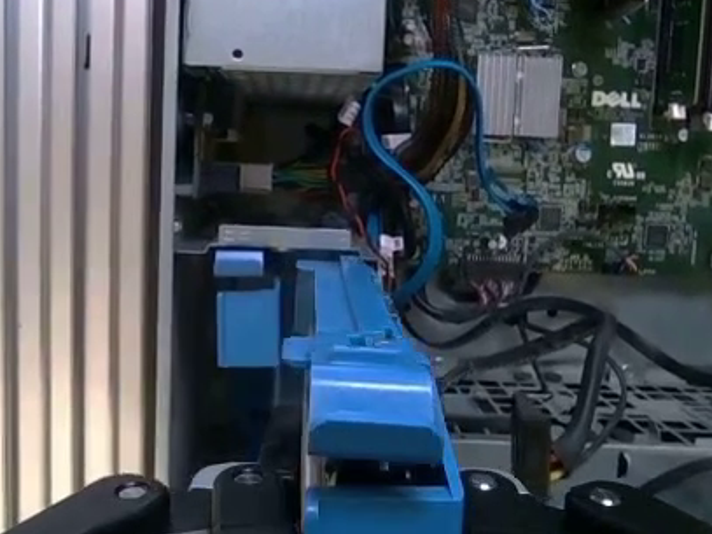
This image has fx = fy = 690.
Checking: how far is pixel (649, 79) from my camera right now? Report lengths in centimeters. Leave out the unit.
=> 36.5
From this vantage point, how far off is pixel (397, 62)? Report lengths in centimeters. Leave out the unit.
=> 34.8
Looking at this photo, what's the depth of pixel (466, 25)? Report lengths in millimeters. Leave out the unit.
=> 352
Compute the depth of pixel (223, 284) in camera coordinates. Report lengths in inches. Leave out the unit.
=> 9.1
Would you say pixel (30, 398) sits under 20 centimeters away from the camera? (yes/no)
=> No
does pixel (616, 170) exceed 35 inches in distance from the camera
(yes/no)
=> No
